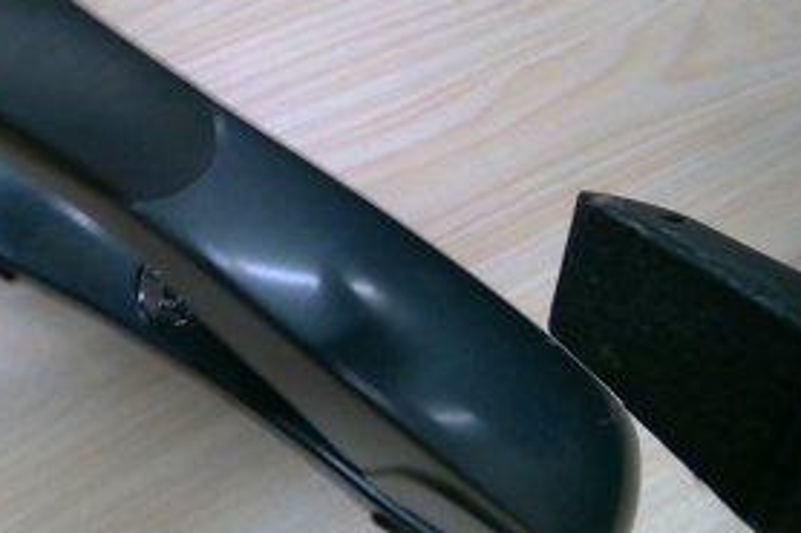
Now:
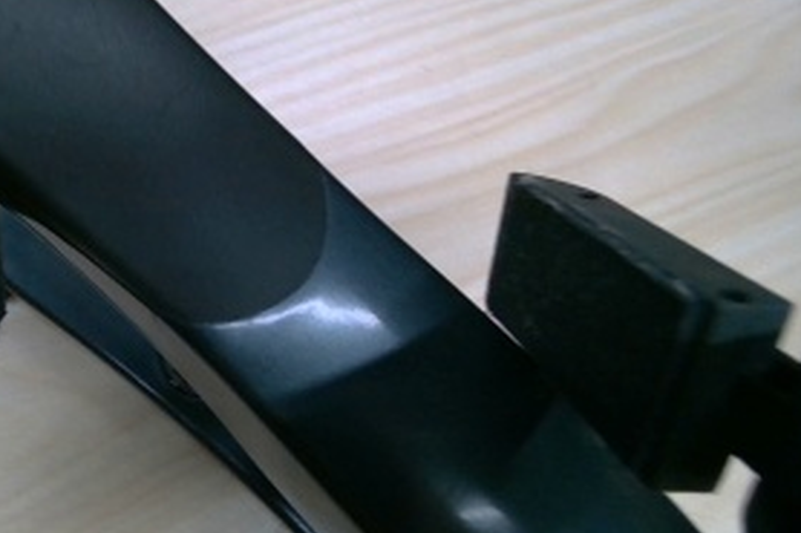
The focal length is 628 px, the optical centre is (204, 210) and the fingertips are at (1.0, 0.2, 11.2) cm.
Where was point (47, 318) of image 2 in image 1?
[48, 287]
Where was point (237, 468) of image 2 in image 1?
[234, 391]
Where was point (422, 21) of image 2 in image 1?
[336, 40]
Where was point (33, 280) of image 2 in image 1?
[29, 261]
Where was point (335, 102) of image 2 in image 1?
[267, 109]
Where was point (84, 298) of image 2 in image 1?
[79, 253]
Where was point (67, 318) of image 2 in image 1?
[63, 279]
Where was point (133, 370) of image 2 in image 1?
[125, 310]
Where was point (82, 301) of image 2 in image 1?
[76, 257]
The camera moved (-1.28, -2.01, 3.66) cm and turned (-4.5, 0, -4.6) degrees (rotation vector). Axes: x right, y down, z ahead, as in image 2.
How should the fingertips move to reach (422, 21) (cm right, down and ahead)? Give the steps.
Match in image 1: (336, 40)
Lens distortion: small
With the camera's turn undone = (336, 40) rotated by (4.5, 0, 4.6) degrees = (355, -3)
Parallax in x = 355 - 422 = -67 px
Pixels from centre = 355 - 204 = 151 px
Depth = (focal length * move right - pixels from centre * move ahead) / parallax = (628 * (-1.28) - 151 * 3.66) / (-67) = (-803.84 - 552.66) / (-67) = -1356.5 / (-67) = 20.2 cm
Right of the camera = (x - centre x) * depth / focal length = (422 - 204) * 20.2 / 628 = 7.0 cm
Down from the camera = (y - centre y) * depth / focal length = (21 - 210) * 20.2 / 628 = -6.1 cm
Offset = (right, down, depth) - fingertips = (7.0, -6.1, 20.2) - (1.0, 0.2, 11.2) = (6.0, -6.3, 9.0) cm
Between the fingers? no
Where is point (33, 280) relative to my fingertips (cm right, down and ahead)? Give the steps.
Match in image 1: (29, 261)
Lens distortion: small
With the camera's turn undone = (29, 261) rotated by (4.5, 0, 4.6) degrees = (28, 197)
Parallax in y = 197 - 280 = -83 px
Pixels from centre = 197 - 210 = -13 px
Depth = (focal length * move down - pixels from centre * move ahead) / parallax = (628 * (-2.01) - (-13) * 3.66) / (-83) = (-1262.28 - (-47.58)) / (-83) = -1214.7 / (-83) = 14.6 cm
Right of the camera = (x - centre x) * depth / focal length = (33 - 204) * 14.6 / 628 = -4.0 cm
Down from the camera = (y - centre y) * depth / focal length = (280 - 210) * 14.6 / 628 = 1.6 cm
Offset = (right, down, depth) - fingertips = (-4.0, 1.6, 14.6) - (1.0, 0.2, 11.2) = (-5.0, 1.4, 3.4) cm
Between the fingers? no
